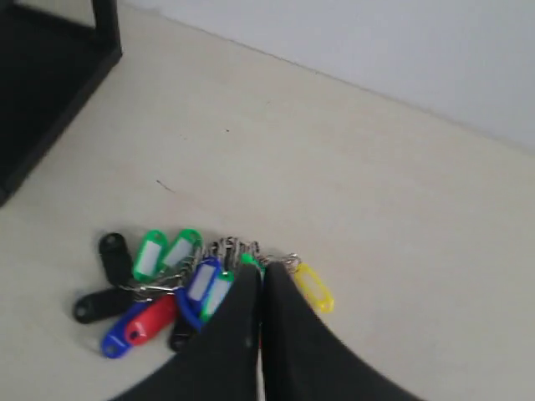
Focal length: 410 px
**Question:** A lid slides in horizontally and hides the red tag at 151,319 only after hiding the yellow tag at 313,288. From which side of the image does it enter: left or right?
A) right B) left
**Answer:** A

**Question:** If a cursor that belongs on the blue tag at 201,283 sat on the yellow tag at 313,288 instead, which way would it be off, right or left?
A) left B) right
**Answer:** B

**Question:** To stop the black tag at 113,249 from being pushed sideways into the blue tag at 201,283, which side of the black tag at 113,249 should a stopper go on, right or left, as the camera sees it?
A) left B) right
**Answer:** B

